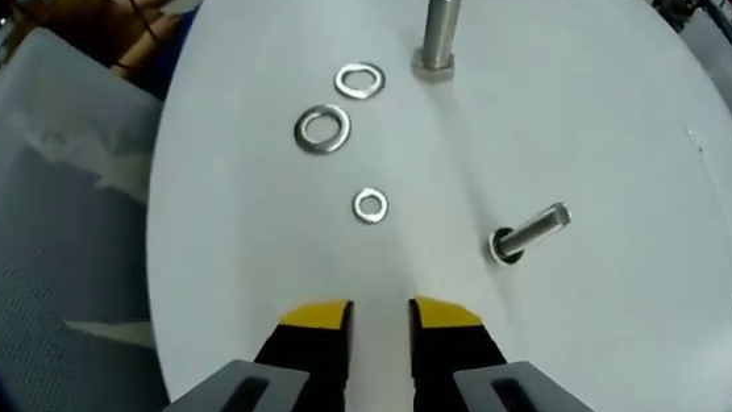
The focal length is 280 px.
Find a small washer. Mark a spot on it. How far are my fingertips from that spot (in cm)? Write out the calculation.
Where the fingertips would meet: pixel (379, 304), depth ≈ 12.5 cm
Small washer: pixel (356, 67), depth ≈ 19.7 cm
Ahead = object depth − fingertip depth = 19.7 − 12.5 = 7.2 cm
Right of the fingertips ≈ -1.5 cm
Down from the fingertips ≈ -14.3 cm
Distance = √(ahead² + right² + down²) = √(7.2² + (-1.5)² + (-14.3)²) = 16.1 cm
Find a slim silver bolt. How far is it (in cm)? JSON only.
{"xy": [508, 244], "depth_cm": 11.9}
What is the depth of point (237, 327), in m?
0.12
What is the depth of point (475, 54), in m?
0.20
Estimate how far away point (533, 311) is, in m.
0.12
